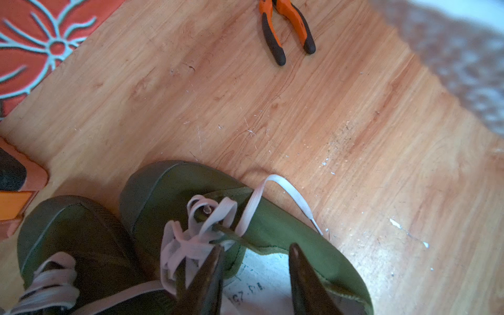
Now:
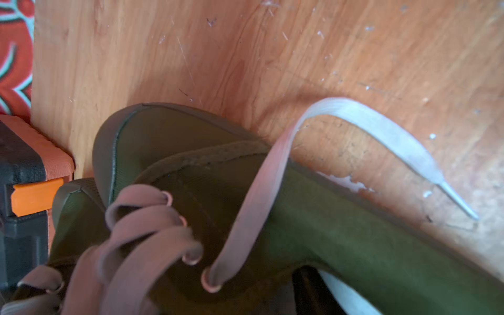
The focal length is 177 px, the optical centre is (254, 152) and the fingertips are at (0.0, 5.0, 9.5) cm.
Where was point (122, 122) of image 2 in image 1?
[168, 168]
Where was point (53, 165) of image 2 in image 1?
[33, 178]
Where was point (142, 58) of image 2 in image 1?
[167, 126]
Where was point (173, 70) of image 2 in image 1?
[189, 140]
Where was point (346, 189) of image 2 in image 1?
[284, 210]
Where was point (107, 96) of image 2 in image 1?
[123, 138]
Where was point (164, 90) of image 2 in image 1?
[178, 149]
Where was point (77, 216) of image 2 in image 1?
[73, 223]
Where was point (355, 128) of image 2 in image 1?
[281, 190]
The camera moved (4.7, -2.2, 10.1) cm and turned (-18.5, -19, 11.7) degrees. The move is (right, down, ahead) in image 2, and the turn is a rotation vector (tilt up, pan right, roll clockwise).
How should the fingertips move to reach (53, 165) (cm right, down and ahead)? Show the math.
Match in image 1: (33, 178)
Lens distortion: small
Corrected for the turn = (33, 178) rotated by (18.5, 19, -11.7) degrees = (146, 148)
Disparity in x = 146 - 53 = 93 px
Pixels from centre = 146 - 254 = -108 px
Depth = (focal length · move right - pixels from centre · move ahead) / disparity = (177 · 4.7 - (-108) · 10.1) / 93 = (831.9 - (-1090.8)) / 93 = 1922.7 / 93 = 20.7 cm
Right of the camera ≈ -23.7 cm
Down from the camera ≈ 1.4 cm
From the fingertips = (right, down, depth) - fingertips = (-23.7, 1.4, 20.7) - (0.0, 5.0, 9.5) = (-23.7, -3.6, 11.2) cm
Between the fingers? no
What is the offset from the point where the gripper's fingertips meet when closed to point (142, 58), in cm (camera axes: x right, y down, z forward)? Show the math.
Match in image 1: (167, 126)
Lens distortion: small
Corrected for the turn = (167, 126) rotated by (18.5, 19, -11.7) degrees = (218, 82)
Disparity in x = 218 - 142 = 76 px
Pixels from centre = 218 - 254 = -36 px
Depth = (focal length · move right - pixels from centre · move ahead) / disparity = (177 · 4.7 - (-36) · 10.1) / 76 = (831.9 - (-363.6)) / 76 = 1195.5 / 76 = 15.7 cm
Right of the camera ≈ -9.9 cm
Down from the camera ≈ -7.8 cm
From the fingertips = (right, down, depth) - fingertips = (-9.9, -7.8, 15.7) - (0.0, 5.0, 9.5) = (-9.9, -12.8, 6.2) cm
Between the fingers? no
